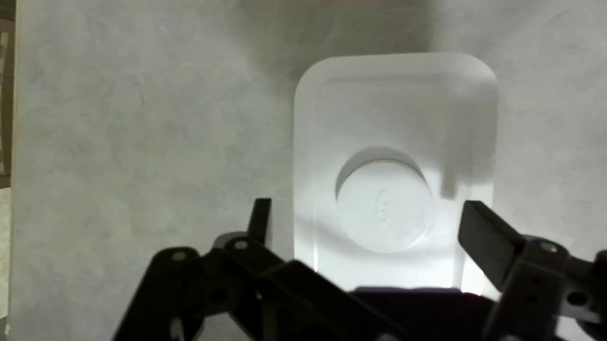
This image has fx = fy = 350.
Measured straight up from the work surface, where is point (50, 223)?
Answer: 0.0 cm
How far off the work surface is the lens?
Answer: 35.7 cm
